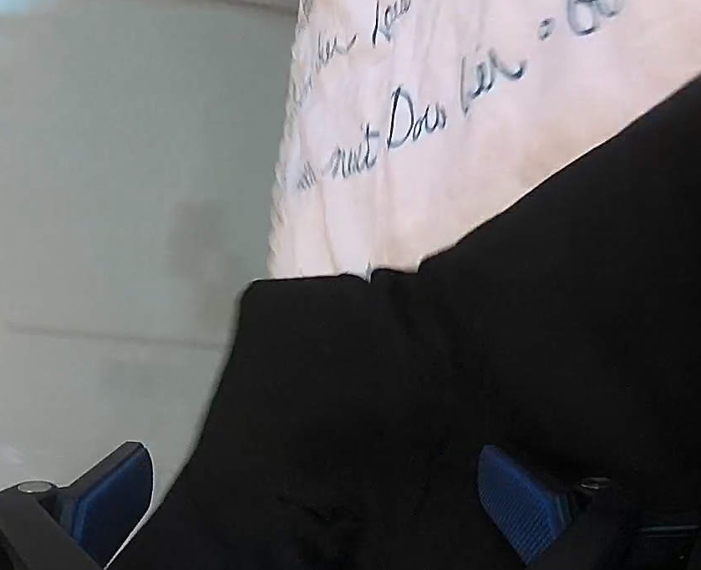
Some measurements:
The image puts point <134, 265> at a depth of 0.671 m.
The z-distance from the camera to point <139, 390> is 0.657 m.
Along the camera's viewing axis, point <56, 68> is 0.664 m out.
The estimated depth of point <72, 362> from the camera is 0.633 m.
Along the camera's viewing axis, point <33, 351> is 0.619 m out.
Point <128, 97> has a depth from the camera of 0.691 m.
